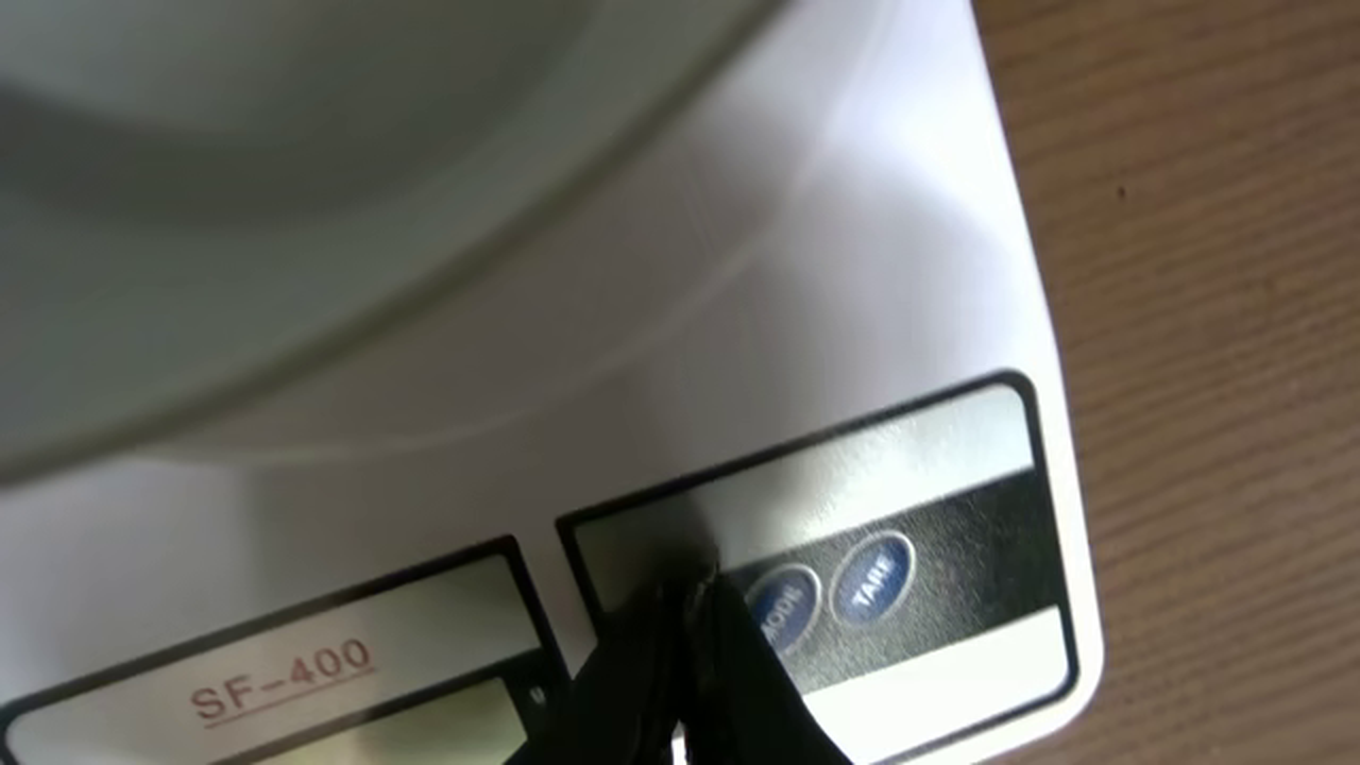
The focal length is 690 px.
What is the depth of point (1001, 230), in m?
0.09
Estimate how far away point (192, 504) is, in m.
0.08
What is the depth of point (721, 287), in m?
0.09
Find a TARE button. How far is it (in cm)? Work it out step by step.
Position in the image: (872, 583)
Endpoints: (850, 624), (896, 533)
Apparent span = sqrt((896 - 850)^2 + (624 - 533)^2) = 102 px
Physical span ≈ 1.5 cm
Distance = focal length * physical span / apparent span = 690 * 1.5 / 102 = 10.1 cm
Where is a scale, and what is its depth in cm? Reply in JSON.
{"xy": [319, 583], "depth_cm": 8.8}
